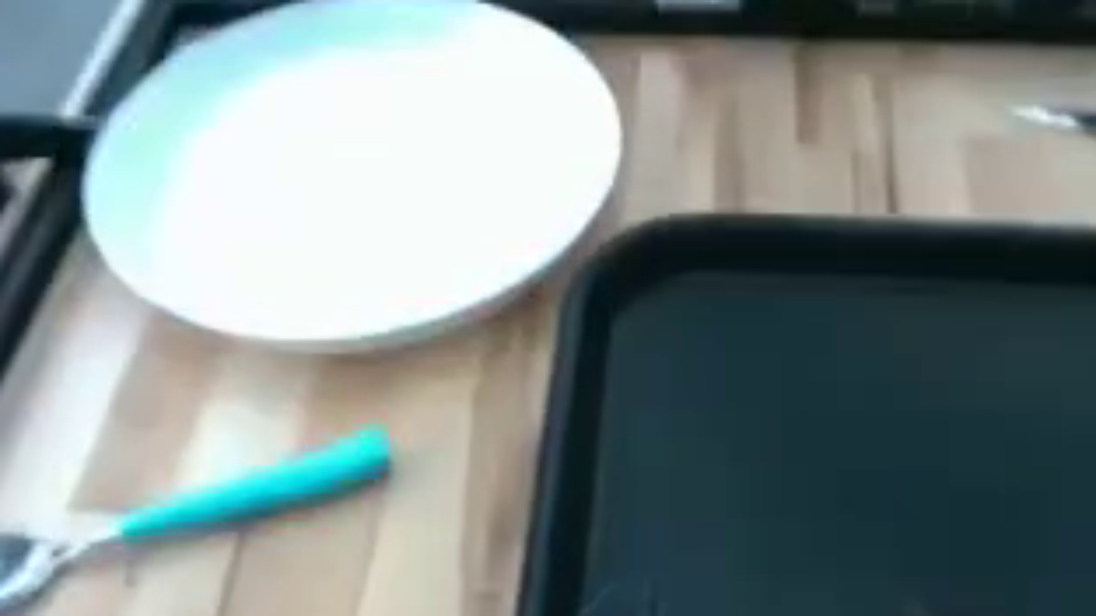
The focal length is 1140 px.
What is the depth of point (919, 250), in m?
0.564
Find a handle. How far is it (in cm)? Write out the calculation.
Pixel: (344, 463)
Edge pixels: (126, 542), (390, 448)
Span in pixels = √((390 - 126)² + (542 - 448)²) = 280 px
Real span ≈ 10.9 cm
Distance from the camera = focal length × real span / span in pixels = 1140 × 10.9 / 280 = 44.4 cm
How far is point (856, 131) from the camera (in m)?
0.659
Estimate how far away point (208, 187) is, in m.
0.605
